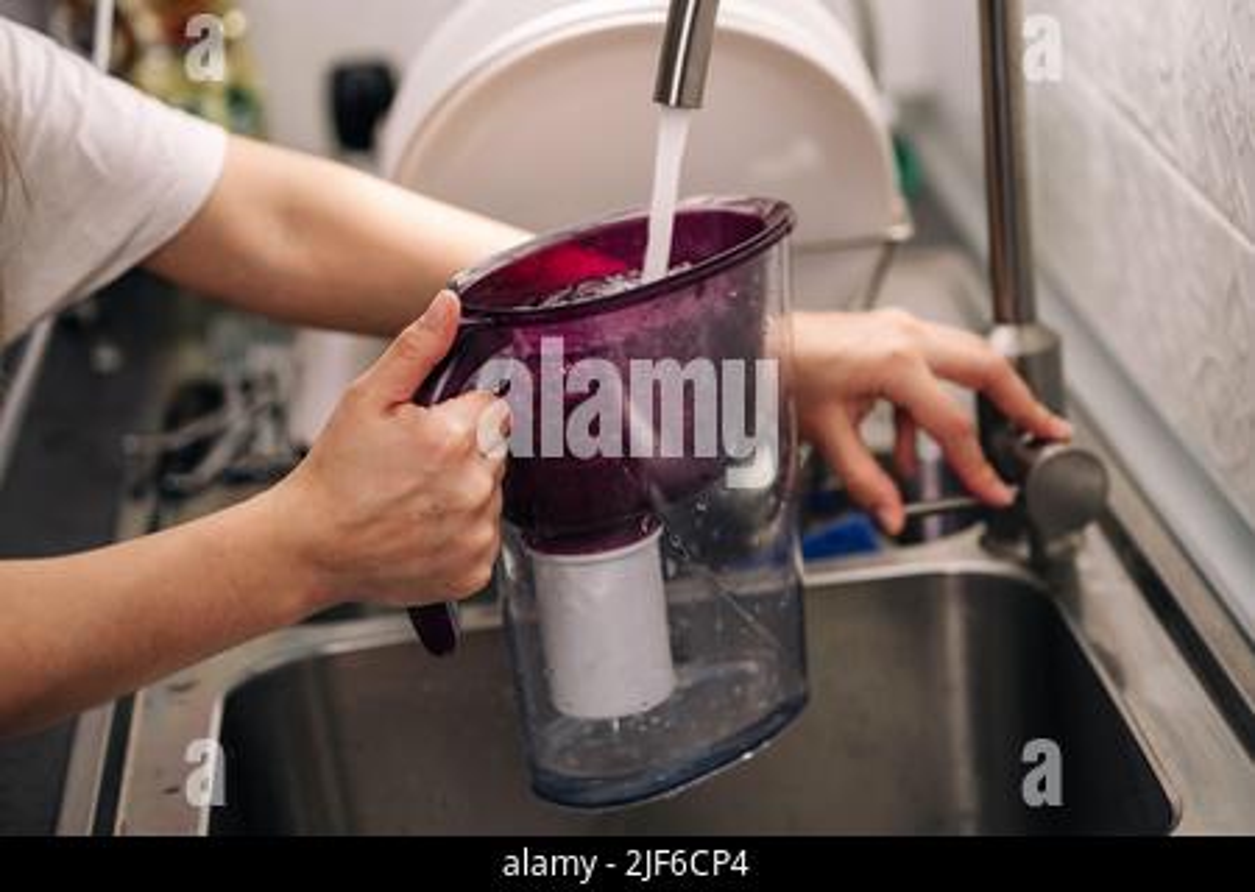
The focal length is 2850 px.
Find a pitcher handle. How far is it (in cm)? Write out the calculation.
Pixel: (433, 394)
Edge pixels: (433, 653), (464, 319)
Span in pixels = sqrt((464 - 433)^2 + (653 - 319)^2) = 335 px
Real span ≈ 13.7 cm
Depth = focal length * real span / span in pixels = 2850 * 13.7 / 335 = 116.6 cm
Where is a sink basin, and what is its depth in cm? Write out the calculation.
Pixel: (829, 773)
Edge pixels: (227, 756), (1122, 714)
Span in pixels = sqrt((1122 - 227)^2 + (756 - 714)^2) = 896 px
Real span ≈ 44.9 cm
Depth = focal length * real span / span in pixels = 2850 * 44.9 / 896 = 142.8 cm
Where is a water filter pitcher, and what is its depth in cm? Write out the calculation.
Pixel: (645, 494)
Edge pixels: (634, 216), (651, 795)
Span in pixels = sqrt((651 - 634)^2 + (795 - 216)^2) = 579 px
Real span ≈ 23.8 cm
Depth = focal length * real span / span in pixels = 2850 * 23.8 / 579 = 117.2 cm
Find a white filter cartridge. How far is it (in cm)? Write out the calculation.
Pixel: (606, 631)
Edge pixels: (598, 556), (614, 717)
Span in pixels = sqrt((614 - 598)^2 + (717 - 556)^2) = 162 px
Real span ≈ 6.7 cm
Depth = focal length * real span / span in pixels = 2850 * 6.7 / 162 = 117.9 cm
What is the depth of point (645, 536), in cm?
115.8
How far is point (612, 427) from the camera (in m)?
1.127
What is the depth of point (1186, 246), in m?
1.336
